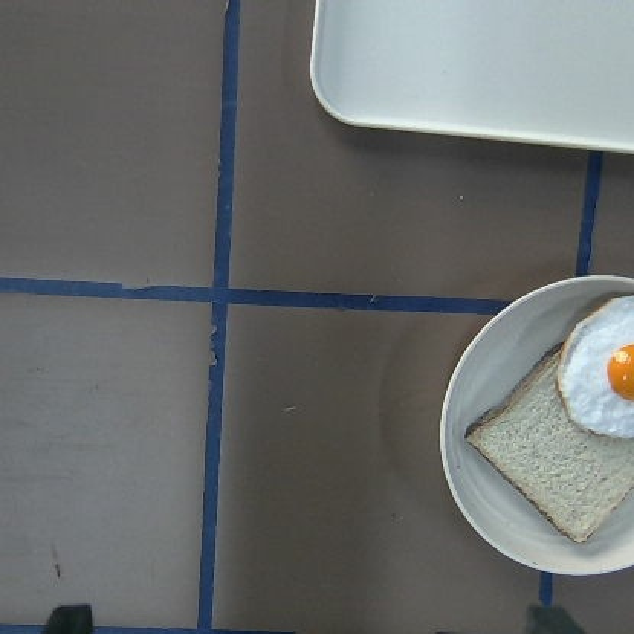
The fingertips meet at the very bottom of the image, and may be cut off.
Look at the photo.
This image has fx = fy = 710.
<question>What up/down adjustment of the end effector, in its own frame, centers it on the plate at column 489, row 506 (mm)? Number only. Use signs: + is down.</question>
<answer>72</answer>
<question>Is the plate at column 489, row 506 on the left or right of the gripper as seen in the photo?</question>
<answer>right</answer>
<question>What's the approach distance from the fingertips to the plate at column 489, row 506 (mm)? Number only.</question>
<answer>317</answer>
